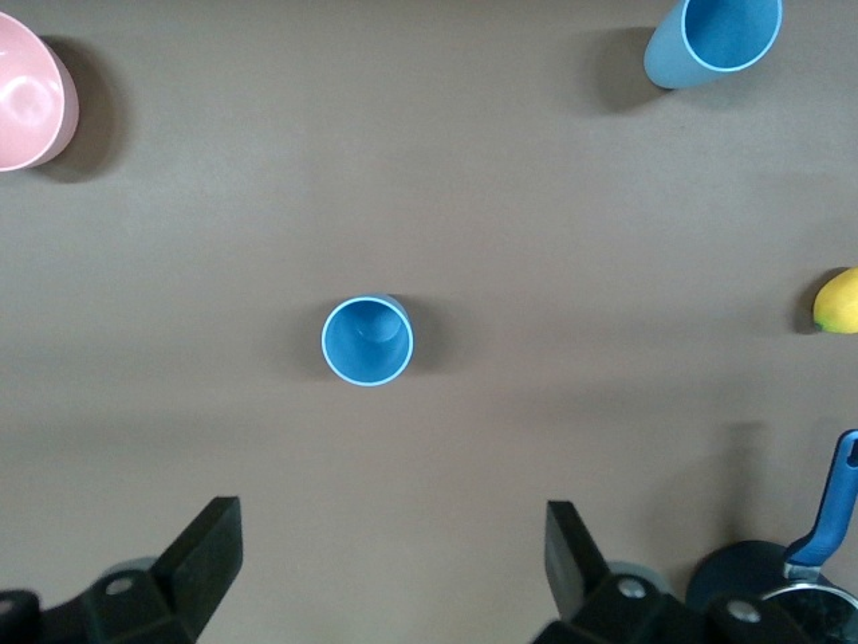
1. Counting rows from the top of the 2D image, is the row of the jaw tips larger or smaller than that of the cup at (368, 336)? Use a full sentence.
The row number is larger for the jaw tips.
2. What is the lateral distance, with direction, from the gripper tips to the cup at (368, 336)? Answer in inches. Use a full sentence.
Relative to the jaws, the side-to-side position of the cup at (368, 336) is 2.1 in left.
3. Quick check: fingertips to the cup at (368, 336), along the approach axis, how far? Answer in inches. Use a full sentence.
Along the tool axis, the cup at (368, 336) sits beyond the tool tip by 15.3 in.
